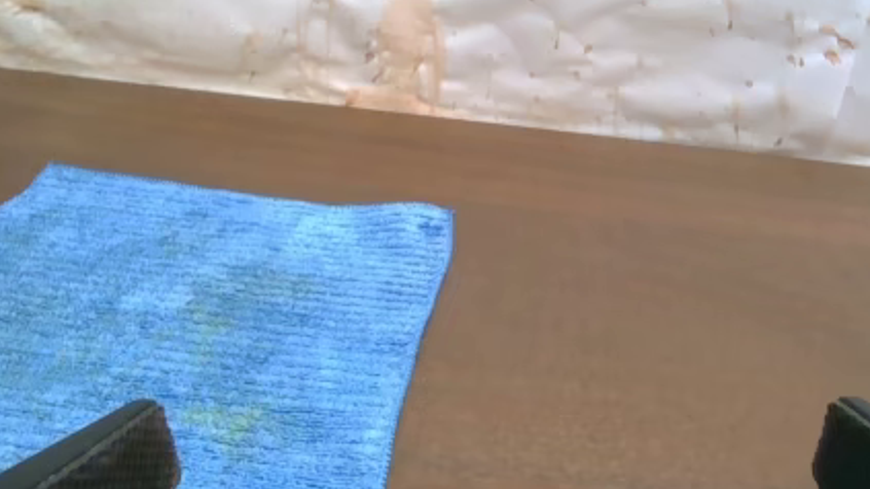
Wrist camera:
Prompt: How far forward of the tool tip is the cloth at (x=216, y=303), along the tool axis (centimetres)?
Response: 22.4

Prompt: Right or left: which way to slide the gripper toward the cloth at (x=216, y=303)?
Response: left

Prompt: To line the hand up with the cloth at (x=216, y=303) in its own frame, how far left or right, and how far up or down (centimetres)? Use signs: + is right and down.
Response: -16.1, 14.5

